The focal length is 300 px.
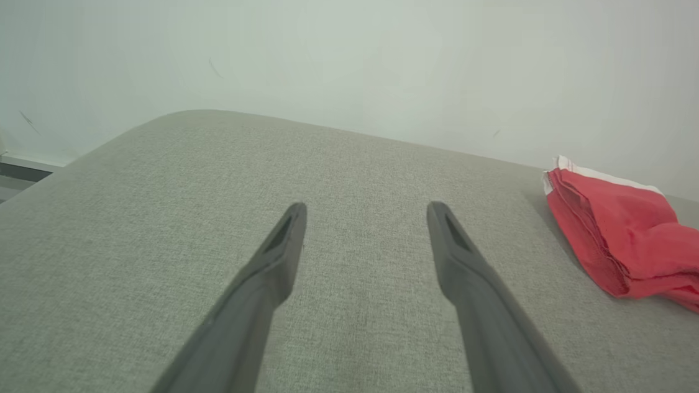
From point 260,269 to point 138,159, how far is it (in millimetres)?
327

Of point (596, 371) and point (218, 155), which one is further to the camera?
point (218, 155)

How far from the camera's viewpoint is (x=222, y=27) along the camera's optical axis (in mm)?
569

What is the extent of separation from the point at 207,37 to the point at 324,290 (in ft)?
1.889

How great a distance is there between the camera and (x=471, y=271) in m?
0.074

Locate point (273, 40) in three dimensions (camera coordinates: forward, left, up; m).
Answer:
(0.574, 0.140, 0.292)

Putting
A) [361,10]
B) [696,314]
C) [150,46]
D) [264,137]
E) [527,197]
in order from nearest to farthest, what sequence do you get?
[696,314], [527,197], [264,137], [361,10], [150,46]

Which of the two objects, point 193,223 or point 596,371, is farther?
point 193,223

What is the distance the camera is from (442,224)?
93mm

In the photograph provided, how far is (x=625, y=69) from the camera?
53.8cm

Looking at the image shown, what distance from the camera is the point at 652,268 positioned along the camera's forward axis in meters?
0.219

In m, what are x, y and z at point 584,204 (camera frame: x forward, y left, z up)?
(0.275, -0.227, -0.008)

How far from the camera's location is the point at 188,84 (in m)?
0.627

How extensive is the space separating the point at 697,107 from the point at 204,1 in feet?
3.247

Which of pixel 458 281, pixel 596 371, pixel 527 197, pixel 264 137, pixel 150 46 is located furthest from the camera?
pixel 150 46

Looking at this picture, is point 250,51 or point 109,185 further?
point 250,51

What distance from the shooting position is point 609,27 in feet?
1.661

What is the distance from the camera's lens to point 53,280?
199 mm

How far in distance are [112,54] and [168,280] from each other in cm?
63.1

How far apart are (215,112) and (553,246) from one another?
1.661 feet

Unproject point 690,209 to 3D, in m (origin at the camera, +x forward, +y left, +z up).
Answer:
(0.427, -0.541, -0.020)

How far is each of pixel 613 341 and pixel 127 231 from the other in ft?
1.246

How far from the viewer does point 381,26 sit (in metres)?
0.546
